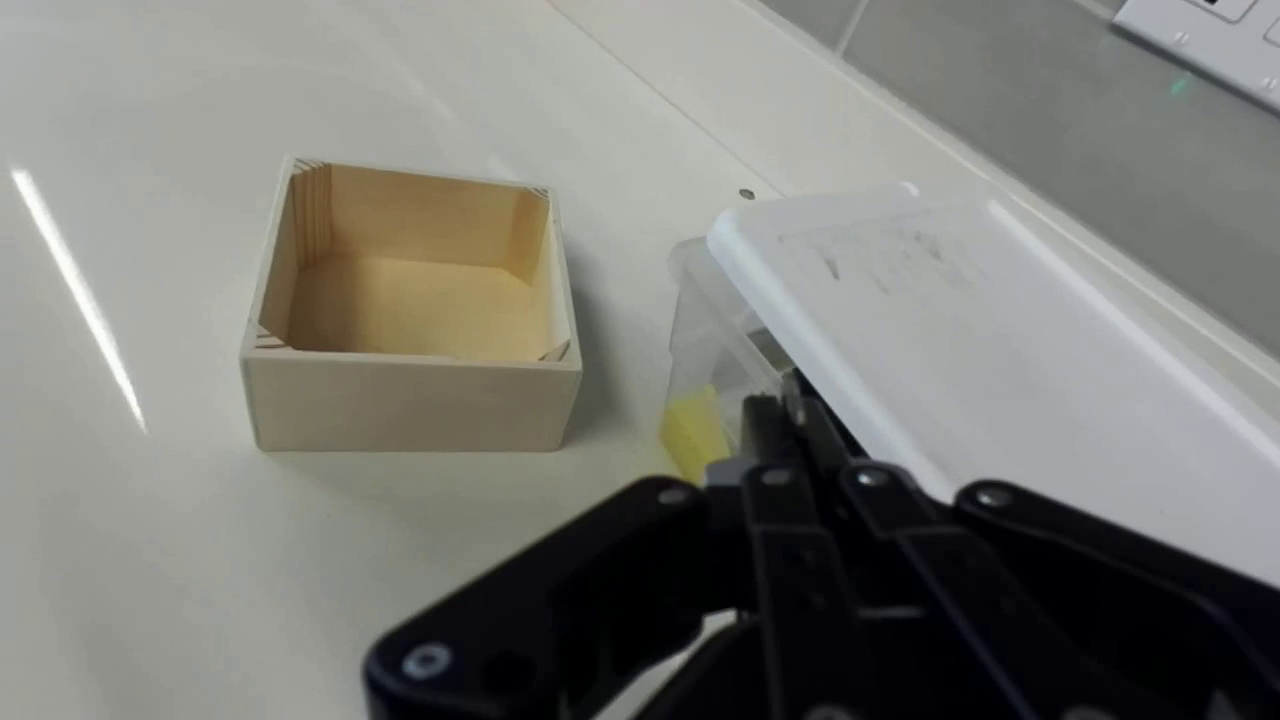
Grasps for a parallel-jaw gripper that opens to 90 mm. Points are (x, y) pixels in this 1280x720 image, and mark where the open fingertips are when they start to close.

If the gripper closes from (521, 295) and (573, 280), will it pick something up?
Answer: Yes

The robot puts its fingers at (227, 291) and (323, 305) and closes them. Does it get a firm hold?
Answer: Yes

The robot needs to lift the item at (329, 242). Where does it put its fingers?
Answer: [[524, 309], [576, 312]]

